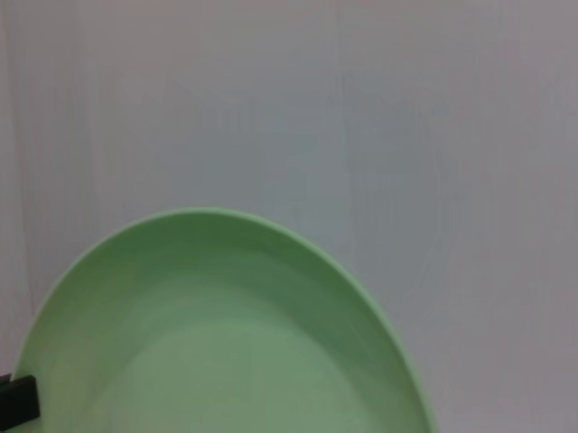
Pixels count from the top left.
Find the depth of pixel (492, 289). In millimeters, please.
267
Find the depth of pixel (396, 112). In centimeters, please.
28
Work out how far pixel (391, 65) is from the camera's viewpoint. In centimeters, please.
28
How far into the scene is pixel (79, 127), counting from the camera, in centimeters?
33
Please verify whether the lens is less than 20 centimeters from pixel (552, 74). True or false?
false
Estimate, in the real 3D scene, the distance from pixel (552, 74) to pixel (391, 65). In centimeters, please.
8
